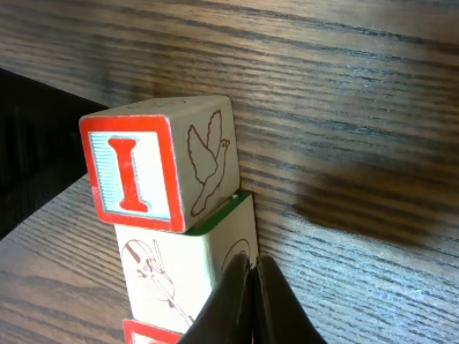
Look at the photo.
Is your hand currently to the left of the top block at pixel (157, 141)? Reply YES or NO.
NO
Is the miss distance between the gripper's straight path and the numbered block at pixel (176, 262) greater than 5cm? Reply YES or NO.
NO
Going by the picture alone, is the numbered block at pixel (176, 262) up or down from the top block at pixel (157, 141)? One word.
Down
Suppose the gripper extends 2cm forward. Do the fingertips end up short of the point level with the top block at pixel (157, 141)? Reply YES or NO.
NO
